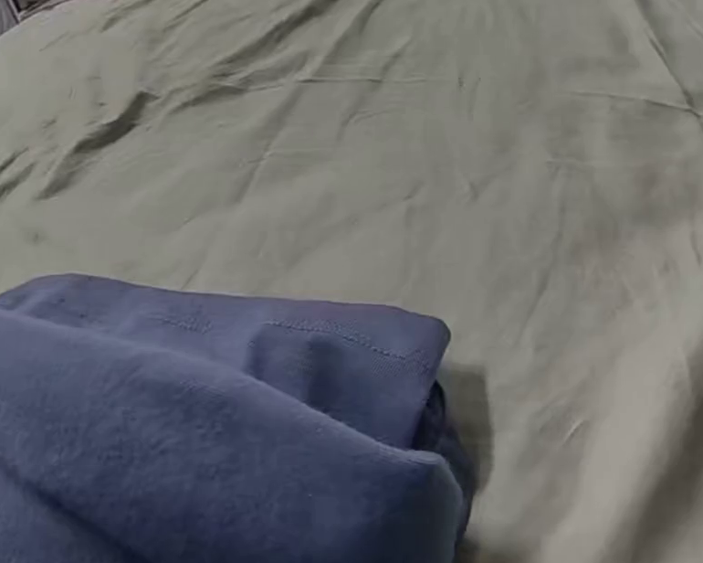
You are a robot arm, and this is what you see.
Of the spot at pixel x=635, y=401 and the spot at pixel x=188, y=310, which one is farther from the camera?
The spot at pixel x=188, y=310.
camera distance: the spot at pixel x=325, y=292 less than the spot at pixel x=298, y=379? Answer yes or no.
No.
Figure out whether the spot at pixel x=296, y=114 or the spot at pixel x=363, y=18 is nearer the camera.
The spot at pixel x=296, y=114.
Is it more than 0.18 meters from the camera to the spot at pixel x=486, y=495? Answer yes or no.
No.
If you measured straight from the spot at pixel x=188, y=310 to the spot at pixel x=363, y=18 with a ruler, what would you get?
0.294 meters.
